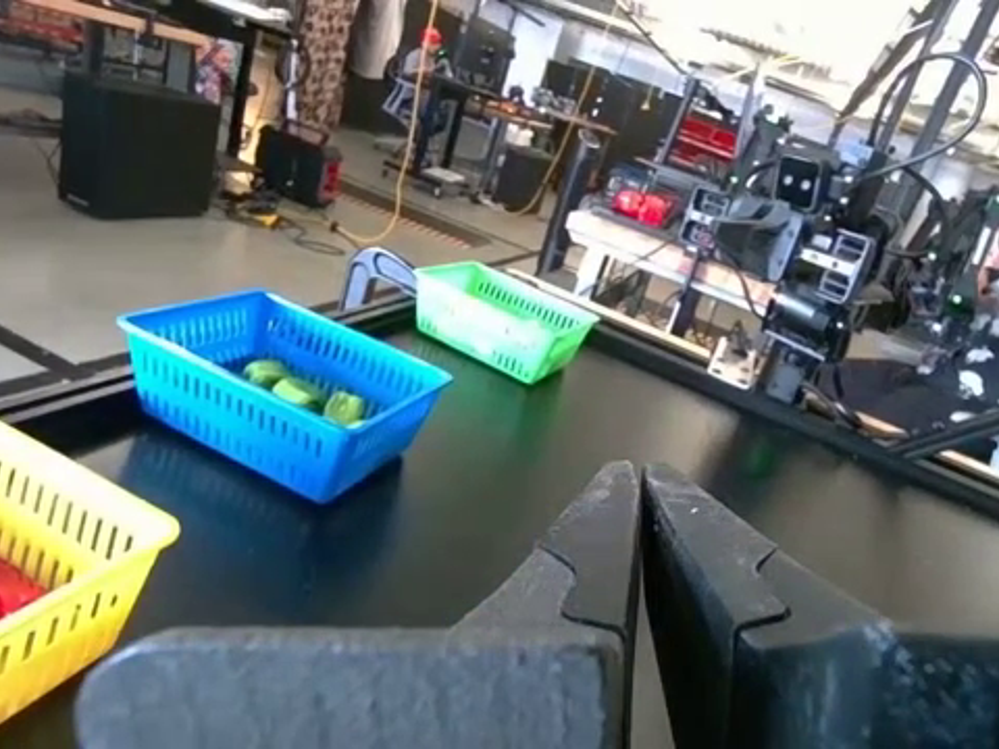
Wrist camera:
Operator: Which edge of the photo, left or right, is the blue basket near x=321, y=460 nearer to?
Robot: left
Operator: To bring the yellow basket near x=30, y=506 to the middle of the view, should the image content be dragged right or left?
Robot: right
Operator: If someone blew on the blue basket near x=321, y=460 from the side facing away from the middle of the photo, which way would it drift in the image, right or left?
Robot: right
